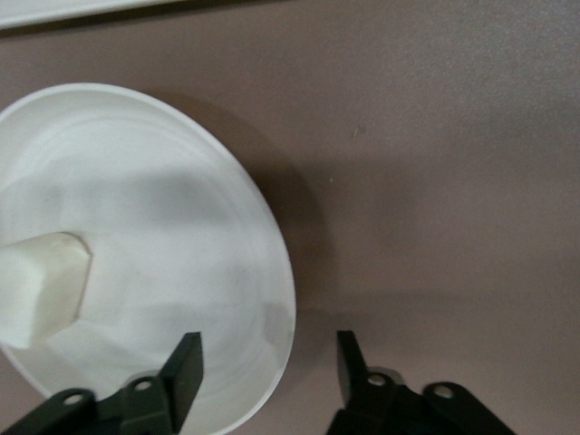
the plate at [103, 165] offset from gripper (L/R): 9.2 cm left.
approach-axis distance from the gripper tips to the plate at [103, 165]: 3.8 cm.
